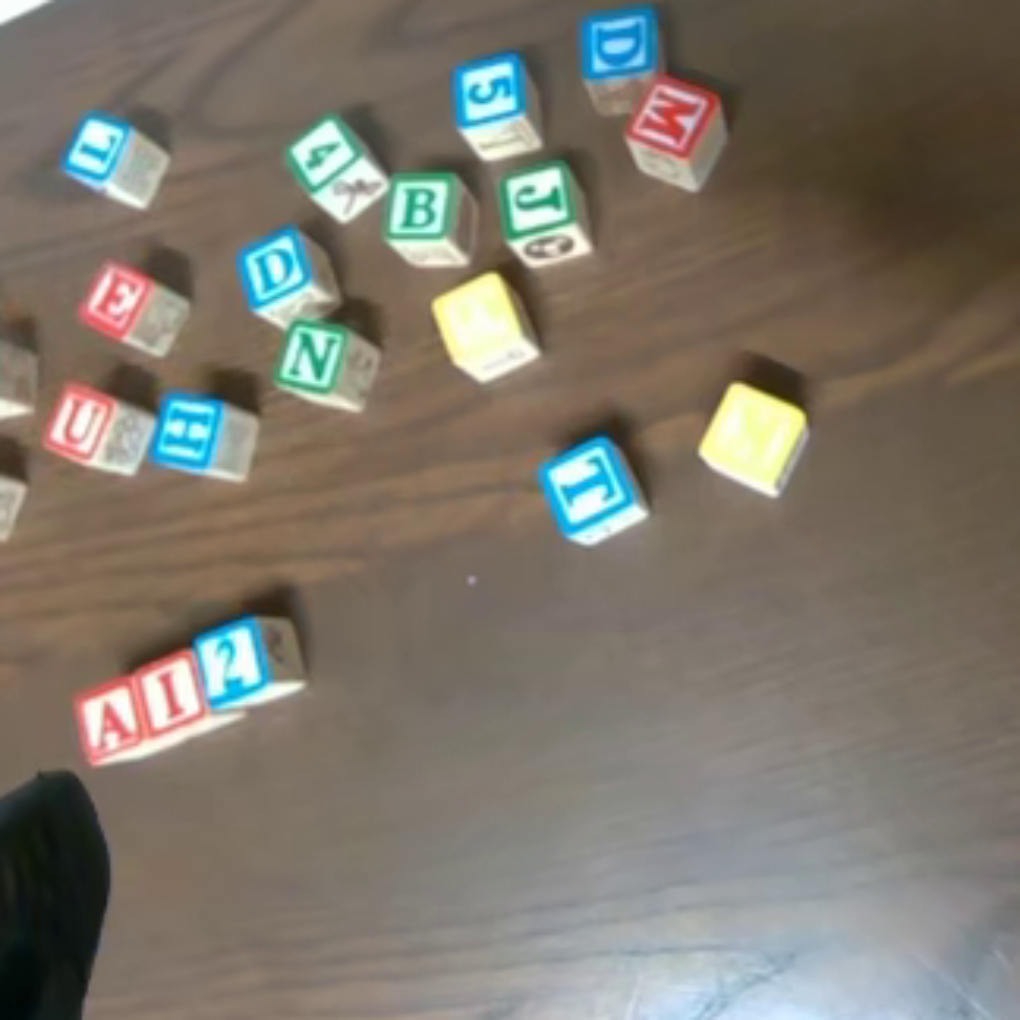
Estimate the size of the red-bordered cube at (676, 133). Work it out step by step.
Actual size ≈ 3.8 cm
Edge pixels: (655, 177), (698, 89)
Apparent size = sqrt((698 - 655)^2 + (177 - 89)^2) = 98 px
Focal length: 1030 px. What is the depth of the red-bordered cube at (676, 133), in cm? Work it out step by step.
Depth = focal length * actual size / apparent size = 1030 * 3.8 / 98 = 39.9 cm
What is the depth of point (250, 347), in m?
0.470
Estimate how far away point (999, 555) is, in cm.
37.2
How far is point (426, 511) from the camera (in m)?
0.432
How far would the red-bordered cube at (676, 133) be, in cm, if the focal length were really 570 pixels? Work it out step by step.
Depth = focal length * actual size / apparent size = 570 * 3.8 / 98 = 22.1 cm
